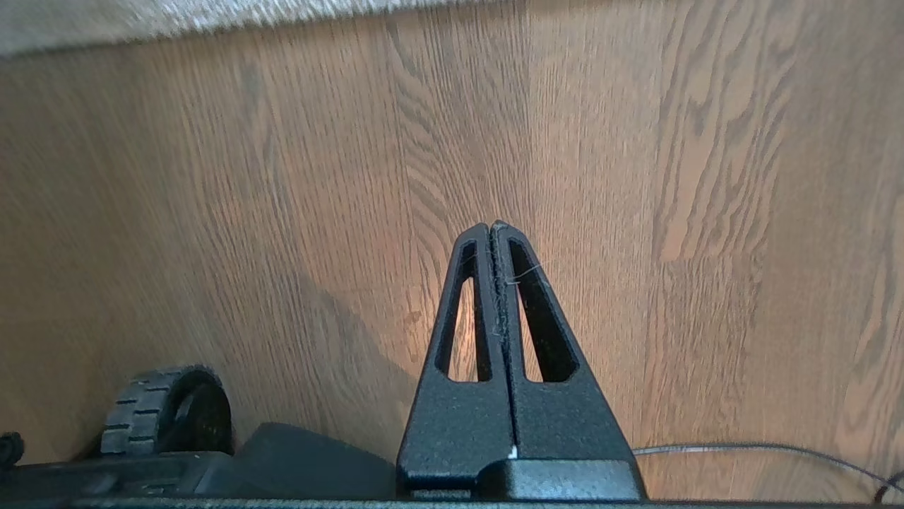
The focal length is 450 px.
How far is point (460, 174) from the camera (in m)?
0.457
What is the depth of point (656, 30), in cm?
40.7
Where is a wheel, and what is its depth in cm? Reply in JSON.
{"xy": [171, 416], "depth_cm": 45.1}
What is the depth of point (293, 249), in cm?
48.8
